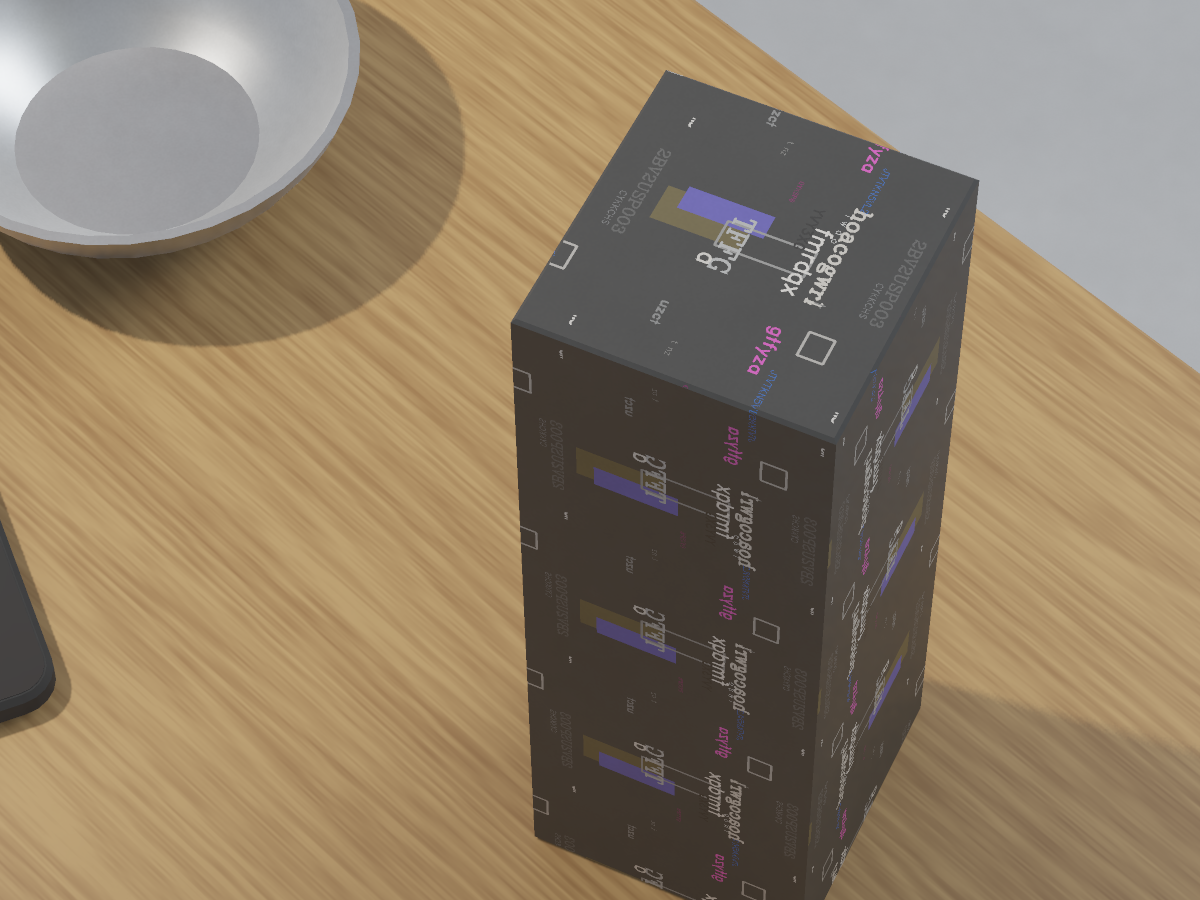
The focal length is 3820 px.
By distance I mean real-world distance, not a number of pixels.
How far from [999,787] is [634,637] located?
0.460ft

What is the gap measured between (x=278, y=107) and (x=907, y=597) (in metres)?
0.267

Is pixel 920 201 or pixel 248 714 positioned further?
pixel 248 714

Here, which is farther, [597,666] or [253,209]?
[253,209]

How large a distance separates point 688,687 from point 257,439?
0.197 meters

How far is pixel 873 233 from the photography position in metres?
0.760

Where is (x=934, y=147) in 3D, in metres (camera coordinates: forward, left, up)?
(1.938, -0.170, 0.153)

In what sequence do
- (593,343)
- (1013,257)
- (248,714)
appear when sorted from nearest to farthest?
(593,343) < (248,714) < (1013,257)

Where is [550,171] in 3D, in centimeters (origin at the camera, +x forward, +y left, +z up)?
(103.4, 1.3, 7.5)

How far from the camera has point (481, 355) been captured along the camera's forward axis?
0.998 m

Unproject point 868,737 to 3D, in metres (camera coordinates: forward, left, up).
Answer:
(0.880, -0.062, -0.066)

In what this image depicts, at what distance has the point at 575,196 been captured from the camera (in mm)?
1029

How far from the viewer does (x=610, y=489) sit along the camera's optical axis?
2.557 ft

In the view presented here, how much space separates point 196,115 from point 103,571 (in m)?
0.147

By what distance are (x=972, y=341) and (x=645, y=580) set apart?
0.224 m

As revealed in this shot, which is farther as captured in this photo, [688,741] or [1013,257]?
[1013,257]

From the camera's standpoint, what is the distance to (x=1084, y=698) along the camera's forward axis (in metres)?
0.935

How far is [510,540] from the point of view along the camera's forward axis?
96.4 cm

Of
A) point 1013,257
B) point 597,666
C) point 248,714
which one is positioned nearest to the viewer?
point 597,666

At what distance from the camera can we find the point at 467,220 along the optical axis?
102.4 cm

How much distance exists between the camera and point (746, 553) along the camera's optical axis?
30.51 inches

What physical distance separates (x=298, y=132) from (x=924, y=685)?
0.232 m

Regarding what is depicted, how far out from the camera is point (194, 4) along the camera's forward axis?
3.459 ft
